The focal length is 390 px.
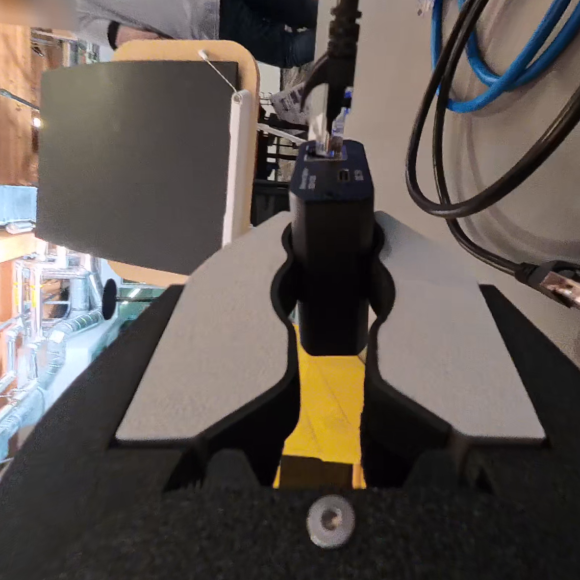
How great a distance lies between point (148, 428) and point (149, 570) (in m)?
0.022

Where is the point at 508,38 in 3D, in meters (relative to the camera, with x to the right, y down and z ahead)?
(0.112, -0.129, 0.177)

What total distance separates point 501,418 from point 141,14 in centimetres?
171.1

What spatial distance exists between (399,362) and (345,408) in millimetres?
214

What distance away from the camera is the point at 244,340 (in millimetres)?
82

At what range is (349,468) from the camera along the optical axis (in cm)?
31.9

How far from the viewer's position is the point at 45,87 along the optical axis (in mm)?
675

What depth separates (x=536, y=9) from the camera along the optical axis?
15.8 cm

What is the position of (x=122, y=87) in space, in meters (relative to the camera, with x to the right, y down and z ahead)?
(-0.236, -0.293, 0.570)

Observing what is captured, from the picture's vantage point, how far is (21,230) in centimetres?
440.6

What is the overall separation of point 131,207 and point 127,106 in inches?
5.65

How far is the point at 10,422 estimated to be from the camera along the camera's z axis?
4557mm

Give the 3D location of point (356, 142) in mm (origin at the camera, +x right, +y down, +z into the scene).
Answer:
(22, -47, 120)

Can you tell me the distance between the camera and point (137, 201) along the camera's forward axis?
595 mm

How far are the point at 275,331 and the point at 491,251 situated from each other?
158 mm

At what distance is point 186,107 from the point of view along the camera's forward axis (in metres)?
0.525

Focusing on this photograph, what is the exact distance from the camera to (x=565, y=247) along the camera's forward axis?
148 millimetres
